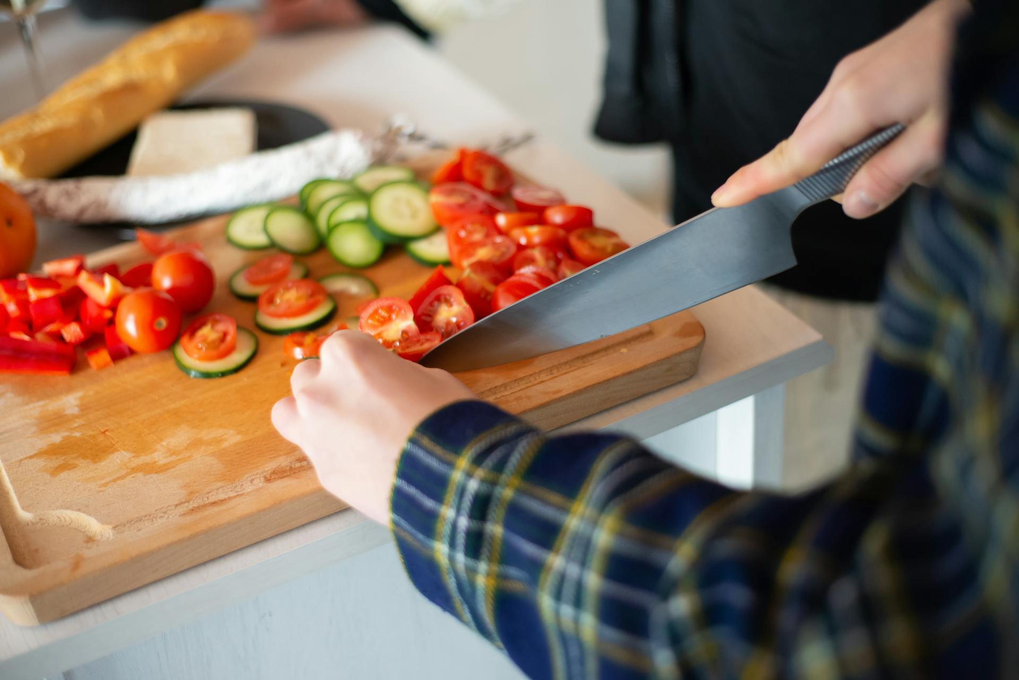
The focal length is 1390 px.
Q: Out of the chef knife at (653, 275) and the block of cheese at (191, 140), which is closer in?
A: the chef knife
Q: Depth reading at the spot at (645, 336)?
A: approximately 80.1 cm
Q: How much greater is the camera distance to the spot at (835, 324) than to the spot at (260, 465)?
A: approximately 43.1 cm
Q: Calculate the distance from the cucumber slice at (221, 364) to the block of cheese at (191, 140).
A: approximately 29.7 cm
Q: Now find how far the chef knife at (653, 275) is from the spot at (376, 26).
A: approximately 61.3 cm
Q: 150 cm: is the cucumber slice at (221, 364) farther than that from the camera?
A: no
